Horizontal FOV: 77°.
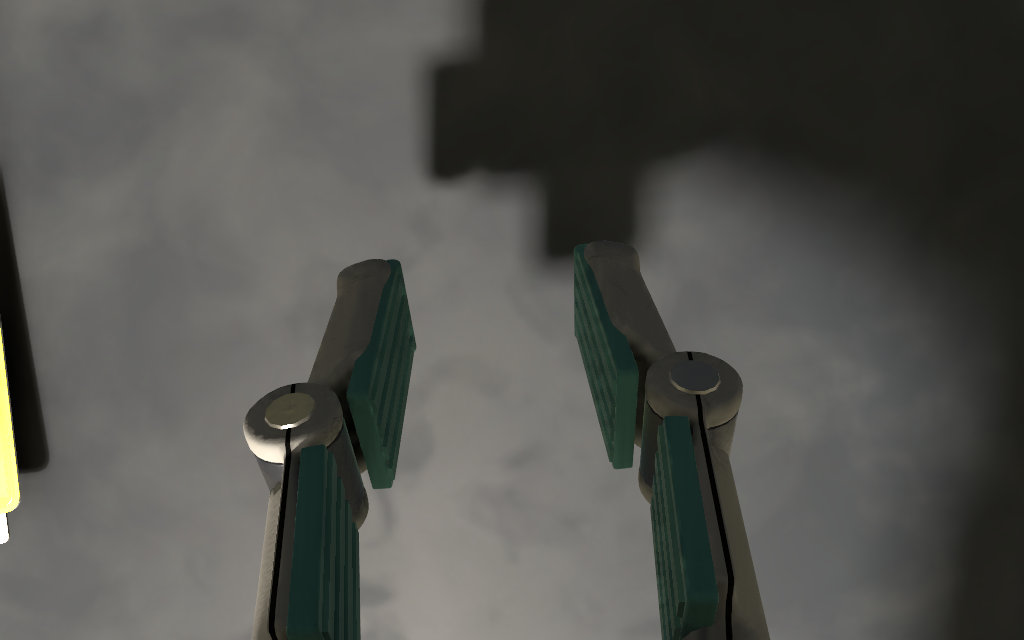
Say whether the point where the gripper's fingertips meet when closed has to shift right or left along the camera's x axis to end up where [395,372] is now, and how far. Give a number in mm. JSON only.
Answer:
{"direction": "left", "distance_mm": 19}

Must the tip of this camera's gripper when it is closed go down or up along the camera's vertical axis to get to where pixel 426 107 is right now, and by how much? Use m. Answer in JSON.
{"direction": "up", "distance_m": 0.072}

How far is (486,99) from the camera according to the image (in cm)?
21.2

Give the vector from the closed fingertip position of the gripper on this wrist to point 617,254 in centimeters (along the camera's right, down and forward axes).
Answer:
(2.6, -1.7, -0.2)

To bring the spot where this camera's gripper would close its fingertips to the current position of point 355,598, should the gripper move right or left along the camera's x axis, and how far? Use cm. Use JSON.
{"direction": "left", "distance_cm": 1.9}

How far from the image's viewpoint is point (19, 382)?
214mm

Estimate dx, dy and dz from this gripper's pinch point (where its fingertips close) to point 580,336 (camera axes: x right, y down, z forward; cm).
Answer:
(1.9, 0.1, 0.9)

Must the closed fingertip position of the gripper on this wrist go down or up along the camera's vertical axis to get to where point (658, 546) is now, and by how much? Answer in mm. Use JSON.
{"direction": "down", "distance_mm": 31}

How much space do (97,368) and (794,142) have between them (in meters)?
0.24

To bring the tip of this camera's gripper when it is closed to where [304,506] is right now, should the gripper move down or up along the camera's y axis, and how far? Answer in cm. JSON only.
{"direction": "down", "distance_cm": 2.2}

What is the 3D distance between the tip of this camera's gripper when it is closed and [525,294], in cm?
8.1

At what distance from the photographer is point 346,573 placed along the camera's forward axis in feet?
0.31

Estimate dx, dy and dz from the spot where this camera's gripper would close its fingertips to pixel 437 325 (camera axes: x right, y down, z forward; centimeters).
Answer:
(-2.1, -0.1, 7.9)

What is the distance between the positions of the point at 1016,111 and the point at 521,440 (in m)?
0.20

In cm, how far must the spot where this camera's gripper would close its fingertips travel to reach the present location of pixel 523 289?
8.1

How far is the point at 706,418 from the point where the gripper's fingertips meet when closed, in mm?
53

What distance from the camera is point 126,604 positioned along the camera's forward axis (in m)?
0.22

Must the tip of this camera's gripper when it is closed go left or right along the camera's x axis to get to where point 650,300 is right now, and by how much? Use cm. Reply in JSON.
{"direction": "right", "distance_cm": 3.0}

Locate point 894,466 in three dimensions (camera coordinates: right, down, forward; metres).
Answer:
(0.132, 0.050, 0.222)

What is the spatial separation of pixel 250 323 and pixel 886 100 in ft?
0.73
